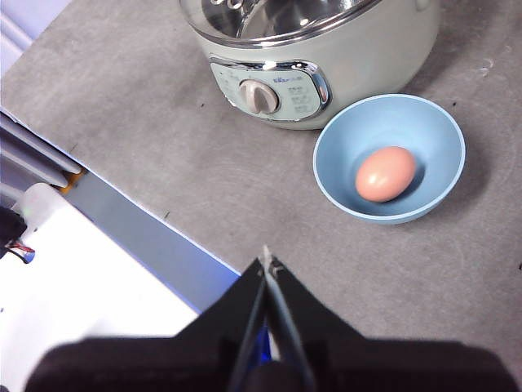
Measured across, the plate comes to 121 mm.
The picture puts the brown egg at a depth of 321 mm.
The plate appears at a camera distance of 352 mm.
